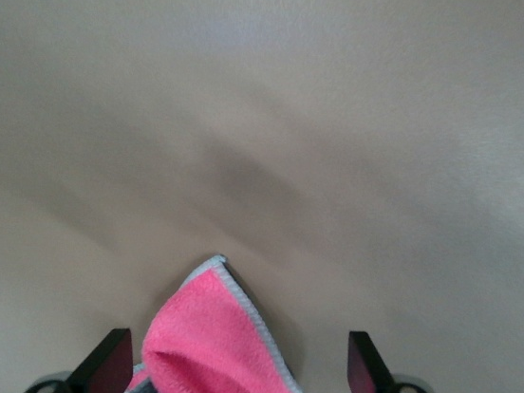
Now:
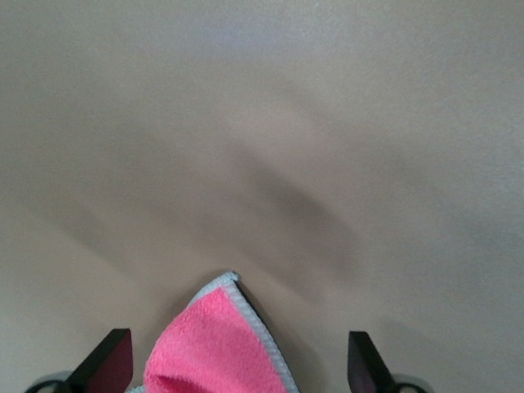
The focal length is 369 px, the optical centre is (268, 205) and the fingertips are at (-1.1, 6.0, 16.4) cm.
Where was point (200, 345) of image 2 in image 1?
[193, 321]
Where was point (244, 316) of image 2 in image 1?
[232, 293]
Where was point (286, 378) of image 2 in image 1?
[270, 345]
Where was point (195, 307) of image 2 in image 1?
[188, 287]
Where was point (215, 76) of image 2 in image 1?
[201, 82]
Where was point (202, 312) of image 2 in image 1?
[195, 291]
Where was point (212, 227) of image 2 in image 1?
[200, 215]
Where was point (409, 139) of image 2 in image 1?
[369, 135]
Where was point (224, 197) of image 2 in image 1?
[210, 188]
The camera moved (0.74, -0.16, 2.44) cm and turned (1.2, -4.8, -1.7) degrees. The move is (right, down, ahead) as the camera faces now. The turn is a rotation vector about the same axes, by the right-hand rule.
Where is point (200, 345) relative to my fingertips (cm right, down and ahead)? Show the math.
Match in image 1: (193, 321)
Lens distortion: small
With the camera's turn undone = (193, 321) rotated by (-1.2, 4.8, 1.7) degrees = (221, 326)
Shift in x = 221 - 200 = 21 px
Pixels from centre = 221 - 268 = -47 px
Depth = (focal length * move right - pixels from centre * move ahead) / shift = (369 * 0.74 - (-47) * 2.44) / 21 = (273.06 - (-114.68)) / 21 = 387.74 / 21 = 18.5 cm
Right of the camera = (x - centre x) * depth / focal length = (200 - 268) * 18.5 / 369 = -3.4 cm
Down from the camera = (y - centre y) * depth / focal length = (345 - 205) * 18.5 / 369 = 7.0 cm
Offset = (right, down, depth) - fingertips = (-3.4, 7.0, 18.5) - (-1.1, 6.0, 16.4) = (-2.3, 1.0, 2.1) cm
Would closing now pinch that exact spot? no
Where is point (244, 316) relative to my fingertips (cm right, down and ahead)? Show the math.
Match in image 1: (232, 293)
Lens distortion: small
With the camera's turn undone = (232, 293) rotated by (-1.2, 4.8, 1.7) degrees = (260, 300)
Shift in x = 260 - 244 = 16 px
Pixels from centre = 260 - 268 = -8 px
Depth = (focal length * move right - pixels from centre * move ahead) / shift = (369 * 0.74 - (-8) * 2.44) / 16 = (273.06 - (-19.52)) / 16 = 292.58 / 16 = 18.3 cm
Right of the camera = (x - centre x) * depth / focal length = (244 - 268) * 18.3 / 369 = -1.2 cm
Down from the camera = (y - centre y) * depth / focal length = (316 - 205) * 18.3 / 369 = 5.5 cm
Offset = (right, down, depth) - fingertips = (-1.2, 5.5, 18.3) - (-1.1, 6.0, 16.4) = (-0.1, -0.5, 1.9) cm
Would closing now pinch that exact spot? no
